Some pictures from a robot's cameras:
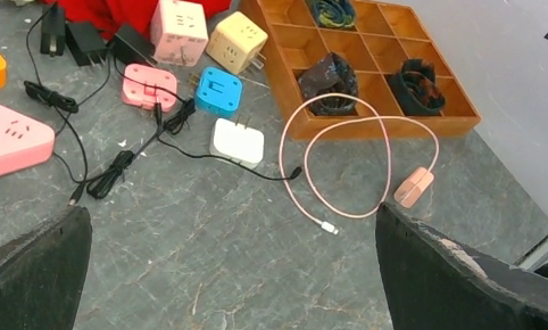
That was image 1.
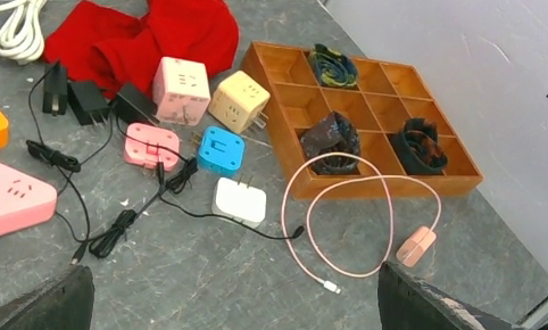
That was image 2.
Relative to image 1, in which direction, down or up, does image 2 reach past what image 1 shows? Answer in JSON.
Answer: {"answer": "up"}
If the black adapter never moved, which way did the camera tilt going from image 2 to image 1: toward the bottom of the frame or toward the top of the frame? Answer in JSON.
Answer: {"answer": "toward the bottom of the frame"}
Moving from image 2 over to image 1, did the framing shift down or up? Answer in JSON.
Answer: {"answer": "down"}
